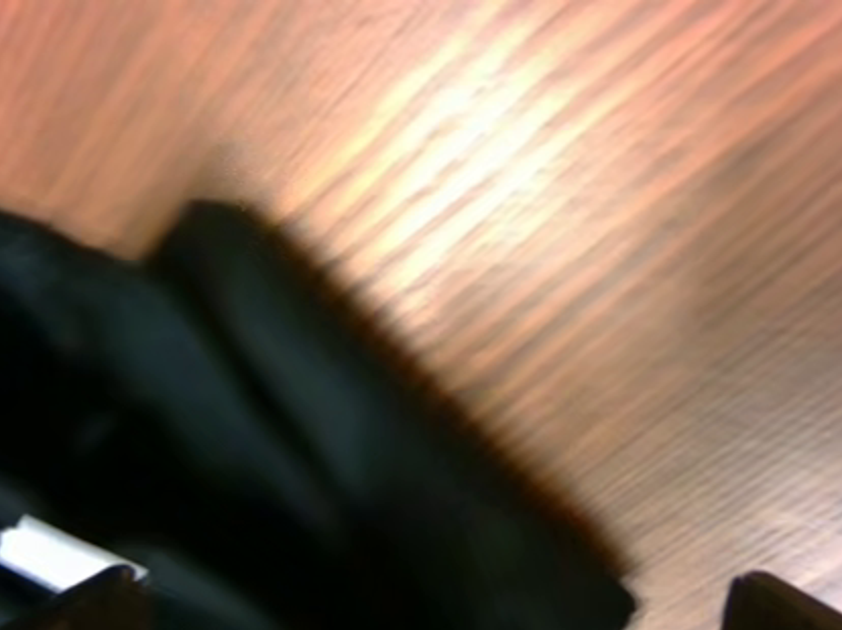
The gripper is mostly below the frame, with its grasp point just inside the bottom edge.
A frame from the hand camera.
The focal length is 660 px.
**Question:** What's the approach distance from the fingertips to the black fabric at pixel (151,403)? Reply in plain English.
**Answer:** The black fabric: 101 millimeters.

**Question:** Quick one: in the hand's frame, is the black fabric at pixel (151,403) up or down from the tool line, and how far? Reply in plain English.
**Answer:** Move the gripper 21 millimeters down.

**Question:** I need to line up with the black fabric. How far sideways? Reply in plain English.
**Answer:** About 85 millimeters left, I think.

